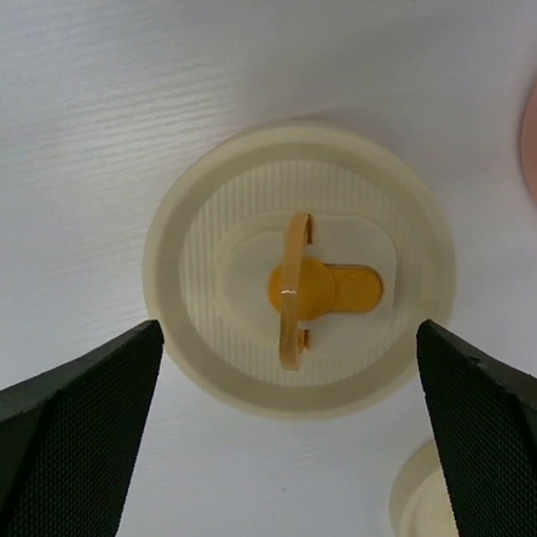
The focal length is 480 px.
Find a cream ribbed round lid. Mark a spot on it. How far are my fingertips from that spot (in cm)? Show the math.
Where the fingertips would meet: at (286, 328), depth ~ 14.9 cm
Cream ribbed round lid: at (300, 259), depth ~ 16.8 cm
Forward = object depth - fingertip depth = 16.8 - 14.9 = 1.9 cm
Right of the fingertips ~ 0.4 cm
Down from the fingertips ~ -2.2 cm
Total distance = sqrt(forward**2 + right**2 + down**2) = sqrt(1.9**2 + 0.4**2 + (-2.2)**2) = 2.9 cm
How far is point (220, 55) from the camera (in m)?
0.208
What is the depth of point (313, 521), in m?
0.293
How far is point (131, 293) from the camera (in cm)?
23.8
